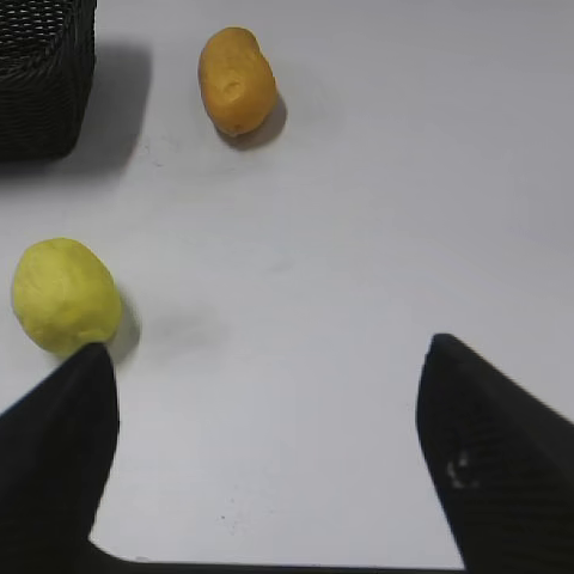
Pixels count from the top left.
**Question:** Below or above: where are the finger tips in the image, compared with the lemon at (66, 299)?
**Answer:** below

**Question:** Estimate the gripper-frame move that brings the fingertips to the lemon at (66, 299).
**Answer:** left 11.1 centimetres / down 8.2 centimetres / forward 19.8 centimetres

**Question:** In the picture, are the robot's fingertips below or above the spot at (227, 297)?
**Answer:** below

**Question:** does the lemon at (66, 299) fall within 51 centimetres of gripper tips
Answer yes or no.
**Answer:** yes

